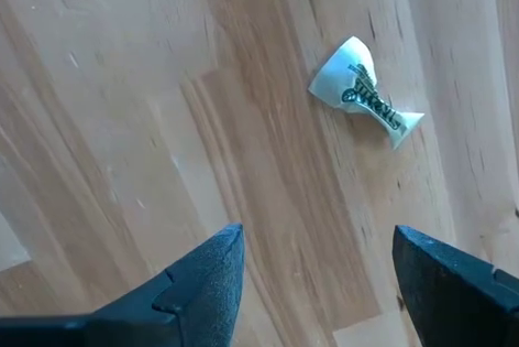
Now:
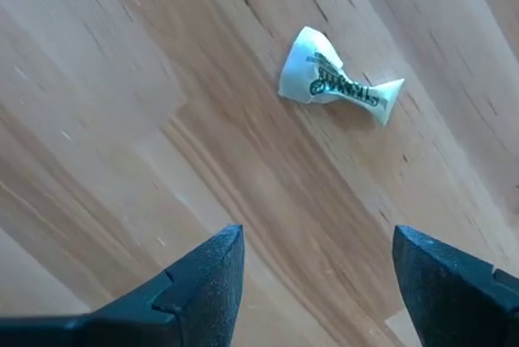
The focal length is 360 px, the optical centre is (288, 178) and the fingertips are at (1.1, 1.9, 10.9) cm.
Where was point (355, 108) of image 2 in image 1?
[377, 126]
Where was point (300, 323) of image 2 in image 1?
[255, 320]
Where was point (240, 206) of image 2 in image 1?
[235, 189]
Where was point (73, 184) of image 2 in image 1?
[61, 115]
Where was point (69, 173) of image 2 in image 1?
[62, 103]
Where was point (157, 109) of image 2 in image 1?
[184, 66]
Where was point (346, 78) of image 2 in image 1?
[379, 96]
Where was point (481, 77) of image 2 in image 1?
[481, 134]
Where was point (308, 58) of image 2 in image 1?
[350, 67]
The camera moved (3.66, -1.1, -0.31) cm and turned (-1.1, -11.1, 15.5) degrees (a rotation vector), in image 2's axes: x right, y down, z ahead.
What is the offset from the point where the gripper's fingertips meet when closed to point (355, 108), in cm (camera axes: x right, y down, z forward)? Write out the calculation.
Match in image 1: (377, 126)
Lens distortion: small
Corrected for the turn = (377, 126) rotated by (1.1, 11.1, -15.5) degrees = (435, 82)
Shift in x = 435 - 355 = 80 px
Pixels from centre = 435 - 288 = 147 px
Depth = (focal length · move right - pixels from centre · move ahead) / shift = (360 · 3.66 - 147 · (-0.31)) / 80 = (1317.6 - (-45.57)) / 80 = 1363.17 / 80 = 17.0 cm
Right of the camera = (x - centre x) · depth / focal length = (355 - 288) · 17.0 / 360 = 3.2 cm
Down from the camera = (y - centre y) · depth / focal length = (108 - 178) · 17.0 / 360 = -3.3 cm
Offset = (right, down, depth) - fingertips = (3.2, -3.3, 17.0) - (1.1, 1.9, 10.9) = (2.1, -5.2, 6.1) cm
Between the fingers? no
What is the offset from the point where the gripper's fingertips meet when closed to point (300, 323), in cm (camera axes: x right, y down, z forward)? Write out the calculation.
Match in image 1: (255, 320)
Lens distortion: small
Corrected for the turn = (255, 320) rotated by (1.1, 11.1, -15.5) degrees = (363, 308)
Shift in x = 363 - 300 = 63 px
Pixels from centre = 363 - 288 = 75 px
Depth = (focal length · move right - pixels from centre · move ahead) / shift = (360 · 3.66 - 75 · (-0.31)) / 63 = (1317.6 - (-23.25)) / 63 = 1340.85 / 63 = 21.3 cm
Right of the camera = (x - centre x) · depth / focal length = (300 - 288) · 21.3 / 360 = 0.7 cm
Down from the camera = (y - centre y) · depth / focal length = (323 - 178) · 21.3 / 360 = 8.6 cm
Offset = (right, down, depth) - fingertips = (0.7, 8.6, 21.3) - (1.1, 1.9, 10.9) = (-0.4, 6.7, 10.4) cm
Between the fingers? no
